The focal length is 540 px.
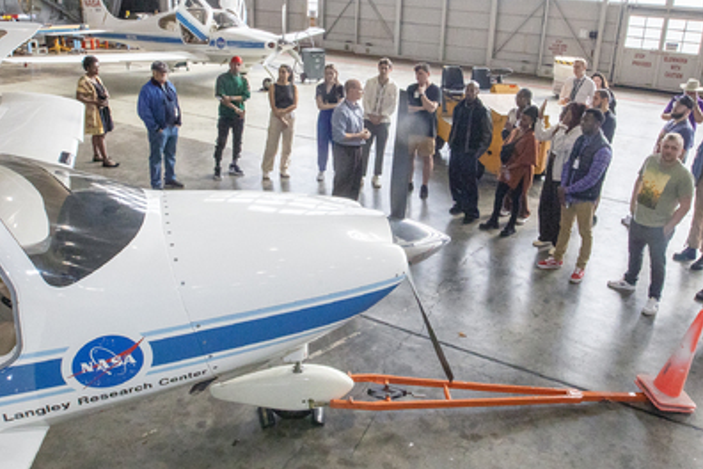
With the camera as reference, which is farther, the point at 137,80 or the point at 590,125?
the point at 137,80

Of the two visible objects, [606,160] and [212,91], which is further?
[212,91]

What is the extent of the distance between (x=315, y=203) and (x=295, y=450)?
5.14ft

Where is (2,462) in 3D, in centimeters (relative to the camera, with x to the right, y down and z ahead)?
(-147, 94, 255)

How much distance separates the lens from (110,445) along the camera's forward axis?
3.74 meters

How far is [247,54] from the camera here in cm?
1432

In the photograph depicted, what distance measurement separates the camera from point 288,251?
2986 millimetres

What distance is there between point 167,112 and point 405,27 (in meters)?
16.1

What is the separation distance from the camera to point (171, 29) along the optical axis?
14.3 meters

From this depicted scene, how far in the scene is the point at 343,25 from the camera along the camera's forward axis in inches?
875

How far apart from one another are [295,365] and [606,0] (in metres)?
18.0

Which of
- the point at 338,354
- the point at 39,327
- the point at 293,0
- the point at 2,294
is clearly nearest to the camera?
the point at 39,327

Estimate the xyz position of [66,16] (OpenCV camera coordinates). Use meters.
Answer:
(-12.27, -9.47, 23.12)

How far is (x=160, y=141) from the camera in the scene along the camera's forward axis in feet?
23.8

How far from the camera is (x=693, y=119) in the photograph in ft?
20.5

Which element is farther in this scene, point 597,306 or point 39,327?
point 597,306

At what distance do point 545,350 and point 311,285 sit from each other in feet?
8.28

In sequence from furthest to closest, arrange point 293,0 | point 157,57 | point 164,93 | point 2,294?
1. point 293,0
2. point 157,57
3. point 164,93
4. point 2,294

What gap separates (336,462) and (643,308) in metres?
3.25

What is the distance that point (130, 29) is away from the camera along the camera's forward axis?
14.9 m

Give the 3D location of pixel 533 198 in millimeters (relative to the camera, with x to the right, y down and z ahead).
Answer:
(2683, -562, 7848)

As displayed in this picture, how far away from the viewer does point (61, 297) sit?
103 inches

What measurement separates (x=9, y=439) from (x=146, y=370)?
0.61 meters
